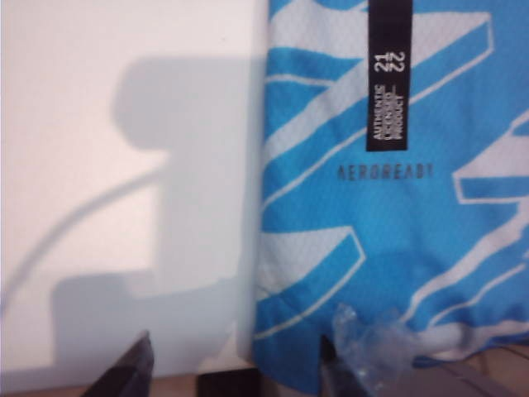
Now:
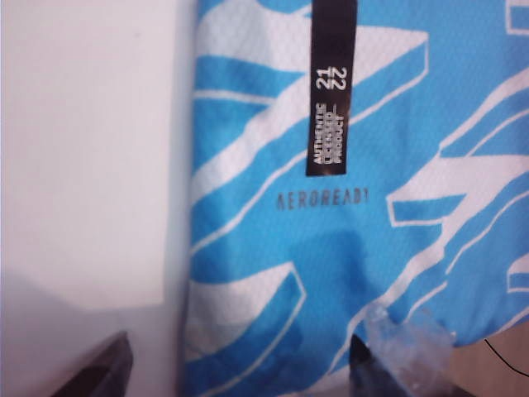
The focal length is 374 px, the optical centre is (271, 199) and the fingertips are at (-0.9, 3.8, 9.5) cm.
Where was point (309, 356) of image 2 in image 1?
[367, 314]
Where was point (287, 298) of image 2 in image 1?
[345, 256]
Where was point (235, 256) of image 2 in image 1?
[296, 211]
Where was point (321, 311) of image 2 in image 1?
[381, 276]
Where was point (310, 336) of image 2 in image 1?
[369, 295]
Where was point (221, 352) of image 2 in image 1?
[284, 292]
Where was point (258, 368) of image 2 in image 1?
[317, 311]
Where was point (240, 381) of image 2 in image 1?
[301, 320]
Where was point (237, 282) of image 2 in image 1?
[298, 233]
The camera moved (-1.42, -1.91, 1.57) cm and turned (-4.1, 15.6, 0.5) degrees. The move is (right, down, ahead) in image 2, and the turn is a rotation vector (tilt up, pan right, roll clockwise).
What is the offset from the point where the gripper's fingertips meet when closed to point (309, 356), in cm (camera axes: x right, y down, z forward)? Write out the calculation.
In image 1: (367, 314)
Lens distortion: small
Without the rotation = (367, 314) rotated by (4.1, -15.6, -0.5) degrees = (263, 282)
Shift in y = 282 - 356 = -74 px
Pixels from centre = 282 - 199 = 83 px
Depth = (focal length · move down - pixels from centre · move ahead) / shift = (374 · (-1.91) - 83 · 1.57) / (-74) = (-714.34 - 130.31) / (-74) = -844.65 / (-74) = 11.4 cm
Right of the camera = (x - centre x) · depth / focal length = (309 - 271) · 11.4 / 374 = 1.2 cm
Down from the camera = (y - centre y) · depth / focal length = (356 - 199) · 11.4 / 374 = 4.8 cm
Offset = (right, down, depth) - fingertips = (1.2, 4.8, 11.4) - (-0.9, 3.8, 9.5) = (2.1, 1.0, 1.9) cm
Would the fingertips close on that exact spot? maybe
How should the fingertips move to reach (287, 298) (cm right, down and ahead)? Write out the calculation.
In image 1: (345, 256)
Lens distortion: small
Without the rotation = (345, 256) rotated by (4.1, -15.6, -0.5) degrees = (242, 228)
Shift in y = 228 - 298 = -70 px
Pixels from centre = 228 - 199 = 29 px
Depth = (focal length · move down - pixels from centre · move ahead) / shift = (374 · (-1.91) - 29 · 1.57) / (-70) = (-714.34 - 45.53) / (-70) = -759.87 / (-70) = 10.9 cm
Right of the camera = (x - centre x) · depth / focal length = (287 - 271) · 10.9 / 374 = 0.5 cm
Down from the camera = (y - centre y) · depth / focal length = (298 - 199) · 10.9 / 374 = 2.9 cm
Offset = (right, down, depth) - fingertips = (0.5, 2.9, 10.9) - (-0.9, 3.8, 9.5) = (1.4, -0.9, 1.4) cm
Would the fingertips close on that exact spot? no
